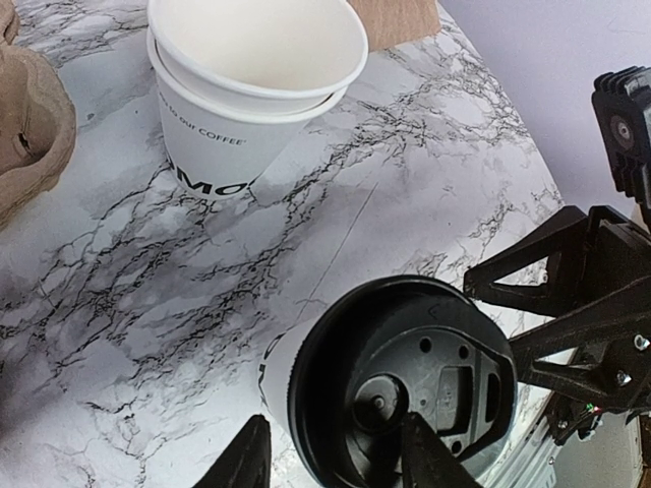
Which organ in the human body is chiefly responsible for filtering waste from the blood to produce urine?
The kidney filters waste from the blood to produce urine.
Checking: how far is the takeout coffee at (x=448, y=336) from my camera right now? A rough figure will do.
107 millimetres.
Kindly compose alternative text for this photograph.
White paper coffee cups, one with a black lid, on a marble-patterned table beside a black robotic gripper.
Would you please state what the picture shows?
The picture shows disposable coffee cups on a marble-patterned tabletop, with black mechanical grippers near a lidded cup.
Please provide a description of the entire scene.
A white, marble-patterned surface with dark veining holds several paper coffee cups, including a nested stack of open white cups and a cup fitted with a black plastic lid. Black gripper fingers appear at the lower edge, and a black mechanical device with open-framed jaws extends in from the right. Part of a brown molded object is visible at the left edge.
